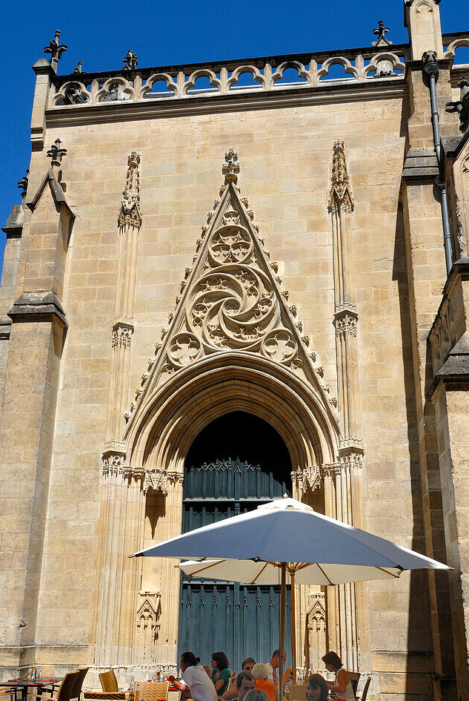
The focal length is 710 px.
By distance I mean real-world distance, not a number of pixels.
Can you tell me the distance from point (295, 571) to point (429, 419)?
381 cm

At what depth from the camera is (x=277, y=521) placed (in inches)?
236

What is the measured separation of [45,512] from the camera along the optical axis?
38.2 feet

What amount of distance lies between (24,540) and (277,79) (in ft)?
31.7

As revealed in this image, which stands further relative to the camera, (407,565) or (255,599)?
(255,599)

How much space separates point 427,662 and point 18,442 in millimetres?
7127

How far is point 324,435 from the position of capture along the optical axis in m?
11.4

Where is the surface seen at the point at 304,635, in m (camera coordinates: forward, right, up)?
(10.72, 1.06, -4.34)

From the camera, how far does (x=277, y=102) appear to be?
534 inches

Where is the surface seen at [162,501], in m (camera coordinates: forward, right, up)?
(11.91, -1.22, -2.56)

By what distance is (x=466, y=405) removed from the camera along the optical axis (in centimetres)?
738

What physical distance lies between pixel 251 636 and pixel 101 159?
9200 mm

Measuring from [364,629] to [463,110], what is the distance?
287 inches

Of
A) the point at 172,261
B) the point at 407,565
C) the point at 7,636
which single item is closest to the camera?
the point at 407,565

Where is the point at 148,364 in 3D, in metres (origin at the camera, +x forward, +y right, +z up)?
(12.17, -1.48, -0.24)

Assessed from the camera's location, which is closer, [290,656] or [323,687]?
[323,687]

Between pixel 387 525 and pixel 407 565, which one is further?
pixel 387 525

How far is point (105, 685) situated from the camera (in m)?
8.51

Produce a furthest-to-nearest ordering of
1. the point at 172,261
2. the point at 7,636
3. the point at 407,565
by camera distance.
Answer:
the point at 172,261
the point at 7,636
the point at 407,565

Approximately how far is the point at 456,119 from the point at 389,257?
2615mm

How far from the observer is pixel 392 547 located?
21.2 feet

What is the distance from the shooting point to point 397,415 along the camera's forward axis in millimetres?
11233

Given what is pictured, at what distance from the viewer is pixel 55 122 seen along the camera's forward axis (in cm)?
1426
